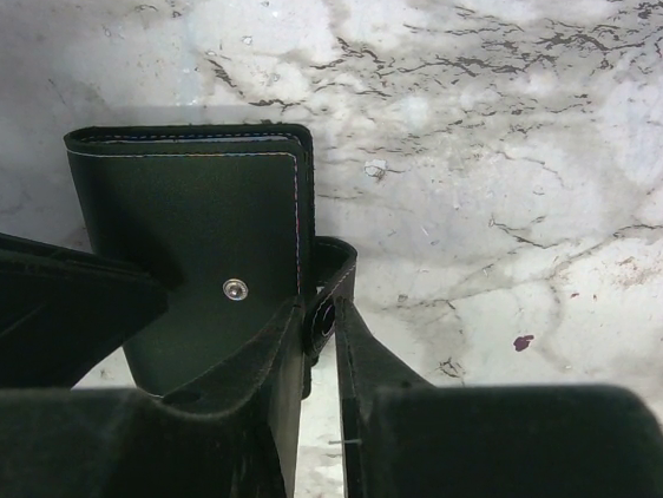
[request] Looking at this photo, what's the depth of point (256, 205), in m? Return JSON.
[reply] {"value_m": 0.144}
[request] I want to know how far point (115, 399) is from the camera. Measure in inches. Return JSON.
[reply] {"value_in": 1.3}
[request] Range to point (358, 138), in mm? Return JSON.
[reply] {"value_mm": 155}
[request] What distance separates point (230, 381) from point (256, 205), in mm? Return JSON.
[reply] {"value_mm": 73}
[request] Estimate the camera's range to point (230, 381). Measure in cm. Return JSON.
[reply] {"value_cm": 8.2}
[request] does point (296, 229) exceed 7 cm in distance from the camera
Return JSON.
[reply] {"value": true}
